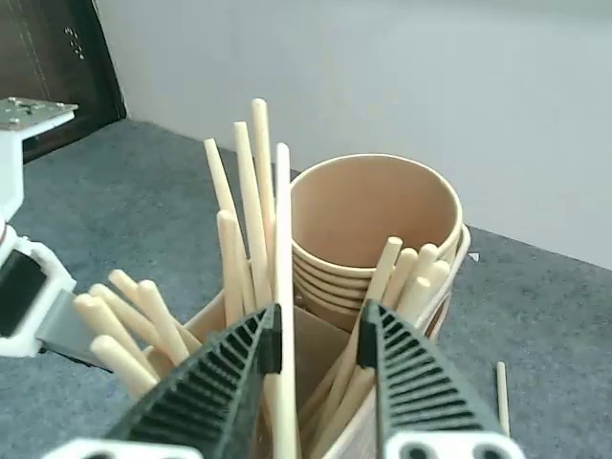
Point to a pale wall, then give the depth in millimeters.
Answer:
(383, 68), 425 millimeters

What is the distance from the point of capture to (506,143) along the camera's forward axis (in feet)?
1.311

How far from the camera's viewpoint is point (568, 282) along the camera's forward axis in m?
0.393

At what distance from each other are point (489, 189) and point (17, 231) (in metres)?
0.495

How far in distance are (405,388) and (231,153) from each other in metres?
0.540

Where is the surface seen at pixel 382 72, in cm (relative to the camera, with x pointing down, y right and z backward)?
(-15.6, 6.4, -42.7)

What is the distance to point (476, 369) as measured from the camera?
0.321 meters

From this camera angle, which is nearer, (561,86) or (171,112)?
(561,86)

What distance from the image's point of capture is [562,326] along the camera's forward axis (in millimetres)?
352

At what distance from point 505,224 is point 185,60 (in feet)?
1.449

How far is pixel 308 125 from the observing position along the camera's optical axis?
51.3cm

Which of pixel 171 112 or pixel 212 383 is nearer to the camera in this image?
pixel 212 383

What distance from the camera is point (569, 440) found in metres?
0.280

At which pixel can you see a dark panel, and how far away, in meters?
(47, 57), 0.578 meters

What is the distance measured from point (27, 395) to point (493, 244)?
1.380 feet

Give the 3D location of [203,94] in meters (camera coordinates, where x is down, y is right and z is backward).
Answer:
(-0.182, -0.154, -0.582)

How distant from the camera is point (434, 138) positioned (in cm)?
43.4

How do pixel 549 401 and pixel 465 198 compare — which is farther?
pixel 465 198

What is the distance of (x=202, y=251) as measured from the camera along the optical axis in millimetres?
432
